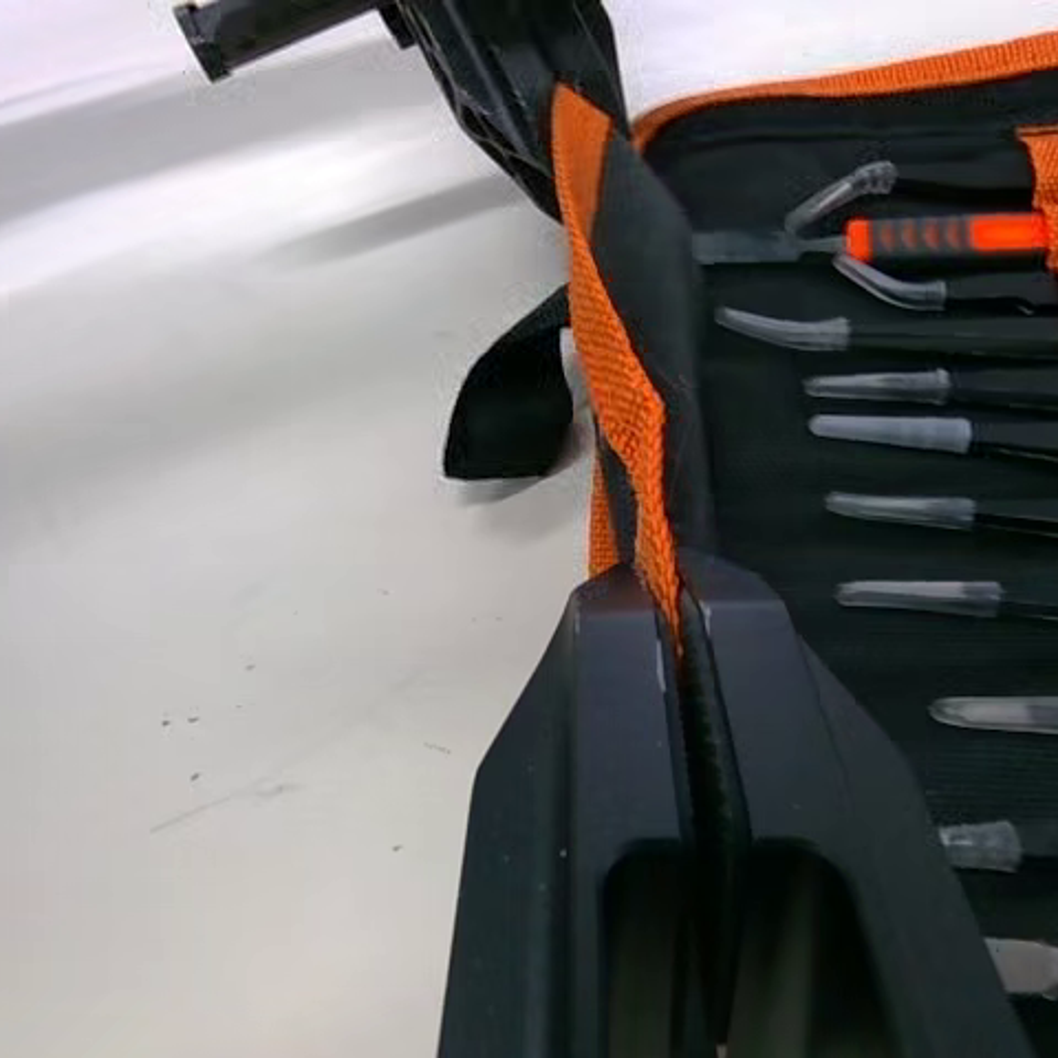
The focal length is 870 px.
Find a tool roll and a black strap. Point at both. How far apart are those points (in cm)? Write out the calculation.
Tool roll: pixel (929, 325), depth ≈ 16.7 cm
Black strap: pixel (512, 417), depth ≈ 16.3 cm
Difference across the image ≈ 8.3 cm
Depth difference = 16.7 - 16.3 = 0.4 cm
Straight-line distance = √(difference across the image² + depth difference²) = √(8.3² + 0.4²) = 8.3 cm
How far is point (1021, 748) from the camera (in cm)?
12.6
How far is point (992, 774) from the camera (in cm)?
12.4
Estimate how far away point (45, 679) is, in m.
0.150
